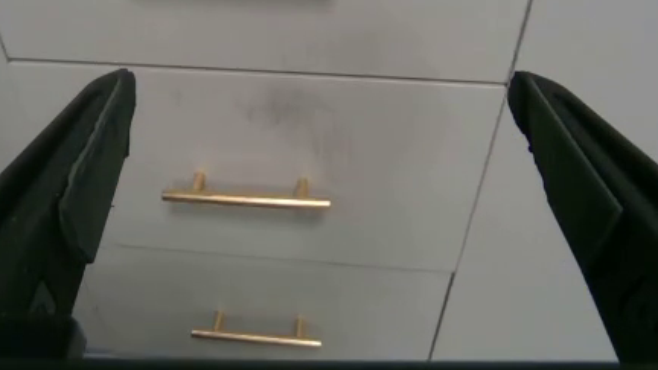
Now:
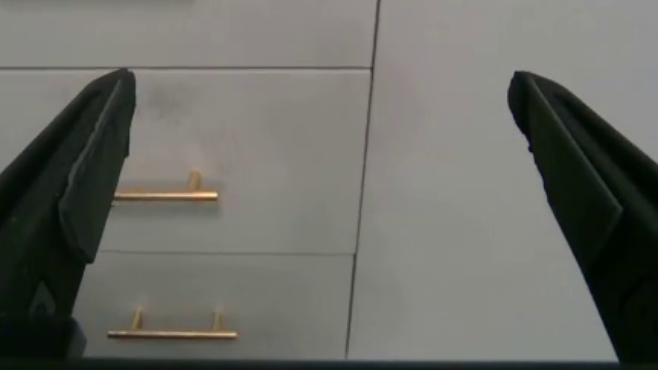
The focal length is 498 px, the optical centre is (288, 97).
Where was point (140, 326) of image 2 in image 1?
[222, 328]
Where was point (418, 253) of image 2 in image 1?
[520, 276]
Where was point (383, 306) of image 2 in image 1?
[472, 327]
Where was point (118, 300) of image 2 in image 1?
[201, 300]
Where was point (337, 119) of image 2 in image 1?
[459, 134]
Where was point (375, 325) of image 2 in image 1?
[460, 345]
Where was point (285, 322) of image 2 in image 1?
[367, 334]
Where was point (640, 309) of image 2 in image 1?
on the gripper
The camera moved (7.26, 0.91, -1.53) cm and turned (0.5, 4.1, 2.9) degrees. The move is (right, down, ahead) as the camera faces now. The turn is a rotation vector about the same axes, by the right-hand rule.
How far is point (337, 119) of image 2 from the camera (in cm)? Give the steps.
Same point in image 1: (459, 134)
Lens distortion: small
Corrected for the turn = (459, 134) rotated by (-0.5, -4.1, -2.9) degrees = (422, 130)
Parallax in x = 422 - 337 = 85 px
Pixels from centre = 422 - 288 = 134 px
Depth = (focal length * move right - pixels from centre * move ahead) / parallax = (498 * 7.26 - 134 * (-1.53)) / 85 = (3615.48 - (-205.02)) / 85 = 3820.5 / 85 = 44.9 cm
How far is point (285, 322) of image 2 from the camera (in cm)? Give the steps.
Same point in image 1: (367, 334)
Lens distortion: small
Corrected for the turn = (367, 334) rotated by (-0.5, -4.1, -2.9) degrees = (343, 334)
Parallax in x = 343 - 285 = 58 px
Pixels from centre = 343 - 288 = 55 px
Depth = (focal length * move right - pixels from centre * move ahead) / parallax = (498 * 7.26 - 55 * (-1.53)) / 58 = (3615.48 - (-84.15)) / 58 = 3699.63 / 58 = 63.8 cm
